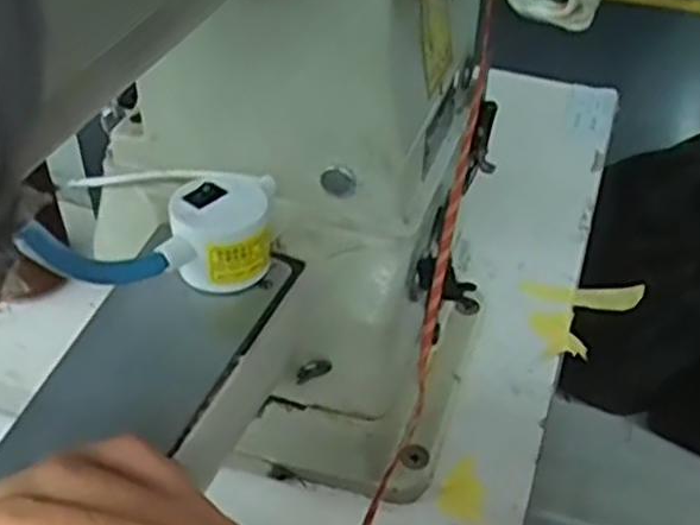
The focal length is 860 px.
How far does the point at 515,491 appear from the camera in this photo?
1.472 ft

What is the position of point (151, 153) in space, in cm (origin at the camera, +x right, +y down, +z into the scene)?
(-8.5, -4.7, 38.0)

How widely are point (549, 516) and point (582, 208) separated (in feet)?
0.804

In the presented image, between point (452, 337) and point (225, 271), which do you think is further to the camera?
point (452, 337)

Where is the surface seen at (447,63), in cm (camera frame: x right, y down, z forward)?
(4.4, -8.9, 38.4)

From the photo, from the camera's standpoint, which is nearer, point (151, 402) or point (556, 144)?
point (151, 402)

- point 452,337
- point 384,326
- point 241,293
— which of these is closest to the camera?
point 241,293

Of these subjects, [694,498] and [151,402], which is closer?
[151,402]

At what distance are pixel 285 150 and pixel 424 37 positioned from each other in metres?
0.074

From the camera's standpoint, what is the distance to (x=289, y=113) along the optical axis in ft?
1.139

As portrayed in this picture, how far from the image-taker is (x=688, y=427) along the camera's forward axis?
0.682 m

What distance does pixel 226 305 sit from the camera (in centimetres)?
33.1

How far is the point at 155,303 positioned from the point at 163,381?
3.9 cm

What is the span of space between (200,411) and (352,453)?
14.9cm

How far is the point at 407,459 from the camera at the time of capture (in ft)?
1.490

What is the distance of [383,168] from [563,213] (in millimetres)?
314

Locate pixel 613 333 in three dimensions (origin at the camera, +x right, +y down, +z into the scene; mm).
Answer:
(205, 55, 653)

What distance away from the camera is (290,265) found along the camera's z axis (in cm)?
35.1

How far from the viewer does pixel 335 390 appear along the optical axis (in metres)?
0.399

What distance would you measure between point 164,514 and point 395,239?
15.7 cm

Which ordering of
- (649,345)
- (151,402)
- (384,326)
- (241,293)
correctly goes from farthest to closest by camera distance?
(649,345), (384,326), (241,293), (151,402)

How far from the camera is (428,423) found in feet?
1.523

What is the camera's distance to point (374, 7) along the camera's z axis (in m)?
0.305
